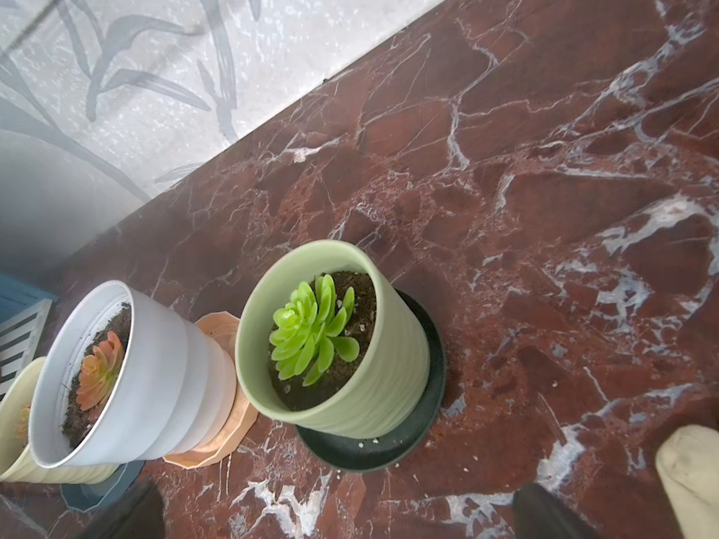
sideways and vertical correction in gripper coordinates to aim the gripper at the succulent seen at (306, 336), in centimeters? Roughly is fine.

2 cm to the left, 3 cm down

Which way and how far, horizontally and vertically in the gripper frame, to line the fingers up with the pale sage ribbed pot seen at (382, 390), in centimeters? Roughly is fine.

2 cm to the right, 5 cm down

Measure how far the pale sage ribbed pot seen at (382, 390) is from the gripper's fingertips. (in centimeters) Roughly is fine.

11 cm

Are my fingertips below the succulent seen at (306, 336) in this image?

yes

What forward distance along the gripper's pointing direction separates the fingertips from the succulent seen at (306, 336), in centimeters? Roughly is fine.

12 cm

